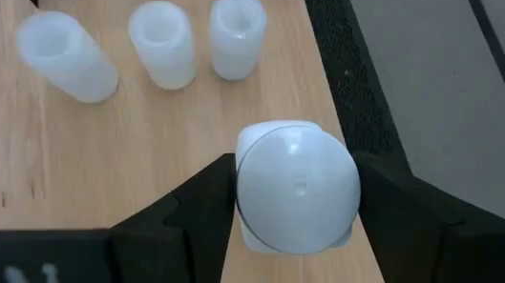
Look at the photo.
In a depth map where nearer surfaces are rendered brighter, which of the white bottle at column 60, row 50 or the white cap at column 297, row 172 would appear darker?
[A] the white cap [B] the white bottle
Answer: [B]
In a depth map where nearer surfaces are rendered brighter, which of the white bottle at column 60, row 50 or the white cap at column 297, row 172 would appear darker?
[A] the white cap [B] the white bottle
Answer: [B]
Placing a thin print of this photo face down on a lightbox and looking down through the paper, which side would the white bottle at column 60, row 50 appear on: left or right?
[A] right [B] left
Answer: [A]
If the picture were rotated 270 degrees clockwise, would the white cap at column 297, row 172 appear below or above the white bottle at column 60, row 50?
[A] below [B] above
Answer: [B]
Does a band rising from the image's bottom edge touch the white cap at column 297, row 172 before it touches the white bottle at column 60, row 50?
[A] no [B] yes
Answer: [B]
